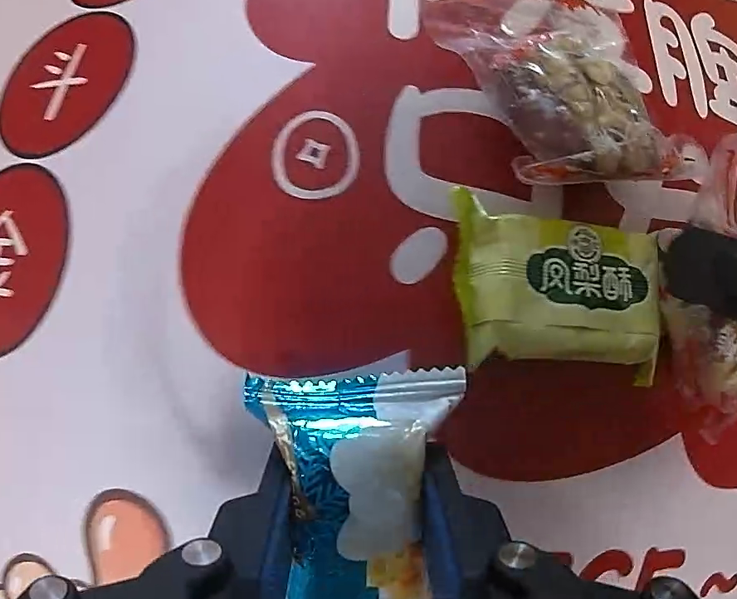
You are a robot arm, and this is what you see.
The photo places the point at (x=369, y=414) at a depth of 0.109 m.
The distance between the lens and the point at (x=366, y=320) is 0.136 m.
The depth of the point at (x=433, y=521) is 0.091 m.
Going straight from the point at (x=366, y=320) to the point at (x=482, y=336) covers 0.031 m.
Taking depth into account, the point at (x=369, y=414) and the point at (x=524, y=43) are 0.115 m apart.
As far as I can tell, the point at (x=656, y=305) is 0.125 m from the camera.
